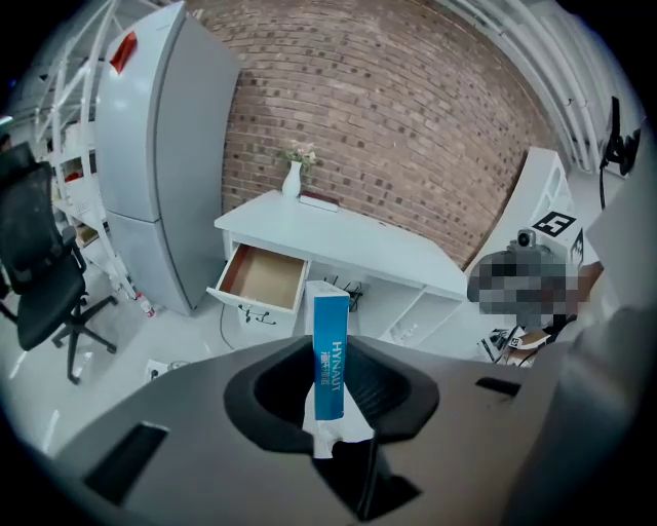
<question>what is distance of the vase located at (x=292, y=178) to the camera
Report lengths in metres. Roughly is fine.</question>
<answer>0.84 metres.</answer>
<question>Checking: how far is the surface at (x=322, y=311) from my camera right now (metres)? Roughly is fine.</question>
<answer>0.09 metres.</answer>
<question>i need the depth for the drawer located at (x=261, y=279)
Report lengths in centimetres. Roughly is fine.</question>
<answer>67 centimetres.</answer>
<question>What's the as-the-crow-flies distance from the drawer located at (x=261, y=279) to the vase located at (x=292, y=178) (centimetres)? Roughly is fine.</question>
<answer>61 centimetres.</answer>
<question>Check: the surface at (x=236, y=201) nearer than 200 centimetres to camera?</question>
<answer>Yes.</answer>
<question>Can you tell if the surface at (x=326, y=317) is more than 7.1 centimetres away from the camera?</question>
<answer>Yes.</answer>
